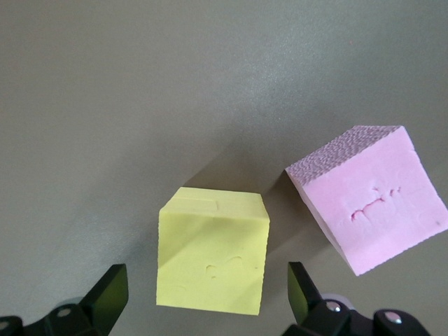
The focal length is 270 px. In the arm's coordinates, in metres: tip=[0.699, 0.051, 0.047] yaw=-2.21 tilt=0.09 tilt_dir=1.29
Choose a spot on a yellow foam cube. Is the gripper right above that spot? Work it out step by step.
Yellow foam cube: at (213, 231)
Spot straight below the gripper: (207, 267)
Error right in the picture ≈ 0.005 m
Error up in the picture ≈ 0.026 m
Picture right, in the arm's axes = (cos(yaw), sin(yaw)) = (cos(-2.21), sin(-2.21)) = (-0.597, -0.803)
Picture up, in the arm's axes = (-sin(yaw), cos(yaw)) = (0.803, -0.597)
Move = error right * picture right + error up * picture up = 0.005 * (-0.597, -0.803) + 0.026 * (0.803, -0.597) = (0.018, -0.020) m
Target = tip + move = (0.699, 0.051) + (0.018, -0.020) = (0.717, 0.031) m
Distance to move = sqrt(0.018^2 + (-0.020)^2) = 0.027 m
Lined up (within 0.02 m)? 0.027 >= 0.02, so no
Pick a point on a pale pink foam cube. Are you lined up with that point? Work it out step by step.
Pale pink foam cube: at (365, 185)
Spot straight below the gripper: (207, 267)
Error right in the picture ≈ 0.086 m
Error up in the picture ≈ 0.053 m
Picture right, in the arm's axes = (cos(yaw), sin(yaw)) = (cos(-2.21), sin(-2.21)) = (-0.597, -0.803)
Picture up, in the arm's axes = (-sin(yaw), cos(yaw)) = (0.803, -0.597)
Move = error right * picture right + error up * picture up = 0.086 * (-0.597, -0.803) + 0.053 * (0.803, -0.597) = (-0.009, -0.101) m
Target = tip + move = (0.699, 0.051) + (-0.009, -0.101) = (0.690, -0.050) m
Distance to move = sqrt((-0.009)^2 + (-0.101)^2) = 0.101 m
Lined up (within 0.02 m)? 0.101 >= 0.02, so no
